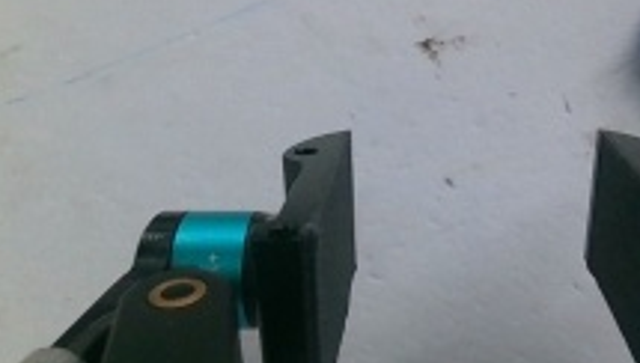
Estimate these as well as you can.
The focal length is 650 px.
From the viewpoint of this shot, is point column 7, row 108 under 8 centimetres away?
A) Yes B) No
B)
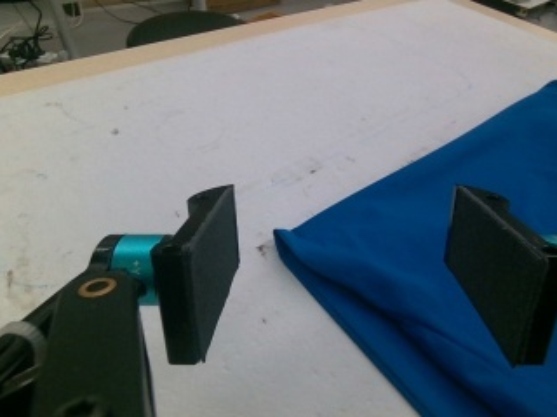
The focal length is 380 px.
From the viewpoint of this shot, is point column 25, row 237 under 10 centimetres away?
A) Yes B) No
B)
